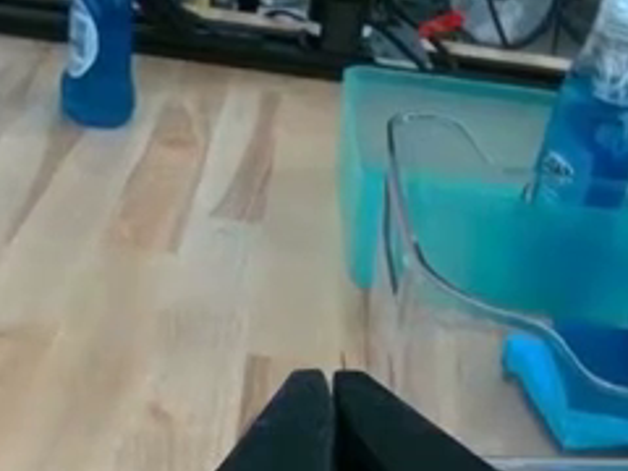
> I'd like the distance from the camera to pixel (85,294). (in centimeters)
About 41.2 cm
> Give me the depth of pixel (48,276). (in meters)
About 0.421 m
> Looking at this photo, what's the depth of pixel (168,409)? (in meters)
About 0.347 m
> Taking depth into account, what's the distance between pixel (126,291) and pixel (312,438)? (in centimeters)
About 34.7 cm
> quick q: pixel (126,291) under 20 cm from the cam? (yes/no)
No
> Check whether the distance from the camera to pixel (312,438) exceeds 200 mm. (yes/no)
No
